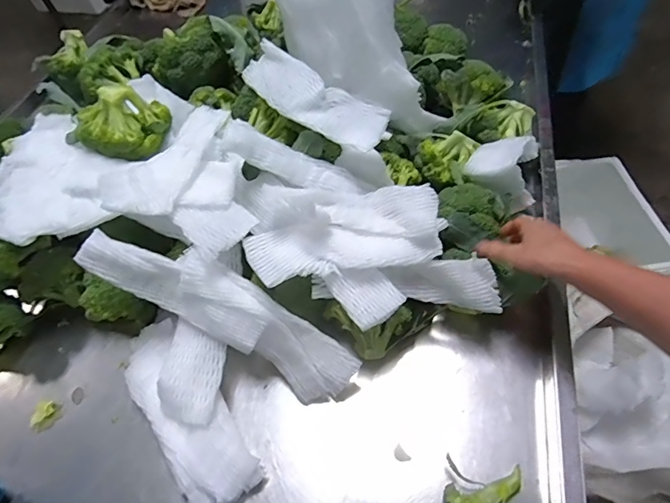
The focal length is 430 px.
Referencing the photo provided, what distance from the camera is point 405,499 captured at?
1.572 feet

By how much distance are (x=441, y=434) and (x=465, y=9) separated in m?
1.090

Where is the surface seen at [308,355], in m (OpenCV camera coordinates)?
(-0.032, 0.127, 0.528)

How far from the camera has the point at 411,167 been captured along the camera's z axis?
662 mm

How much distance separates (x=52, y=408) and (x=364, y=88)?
64.1 cm

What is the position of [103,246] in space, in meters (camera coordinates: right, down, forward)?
(-0.274, -0.006, 0.511)

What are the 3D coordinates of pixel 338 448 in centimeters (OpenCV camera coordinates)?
(0.4, 23.9, 52.3)

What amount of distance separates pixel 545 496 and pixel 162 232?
555 millimetres

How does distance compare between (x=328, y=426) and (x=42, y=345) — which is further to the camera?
(x=42, y=345)

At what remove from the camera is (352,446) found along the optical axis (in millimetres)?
523

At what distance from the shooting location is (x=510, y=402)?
52.9cm

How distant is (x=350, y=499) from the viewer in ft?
1.582

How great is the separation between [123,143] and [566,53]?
4.178ft

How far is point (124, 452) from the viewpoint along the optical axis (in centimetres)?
54.2

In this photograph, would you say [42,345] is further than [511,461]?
Yes

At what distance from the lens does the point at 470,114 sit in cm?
71.1

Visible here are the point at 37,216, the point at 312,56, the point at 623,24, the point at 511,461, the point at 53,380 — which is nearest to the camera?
the point at 511,461

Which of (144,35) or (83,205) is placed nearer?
(83,205)

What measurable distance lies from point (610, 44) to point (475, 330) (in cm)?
119.7

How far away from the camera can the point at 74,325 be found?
647mm

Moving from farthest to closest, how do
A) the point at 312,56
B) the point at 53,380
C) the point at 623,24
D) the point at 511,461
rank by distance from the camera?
the point at 623,24 → the point at 312,56 → the point at 53,380 → the point at 511,461

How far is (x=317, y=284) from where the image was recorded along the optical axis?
0.532 meters

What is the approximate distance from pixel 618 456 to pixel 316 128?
72.2 cm
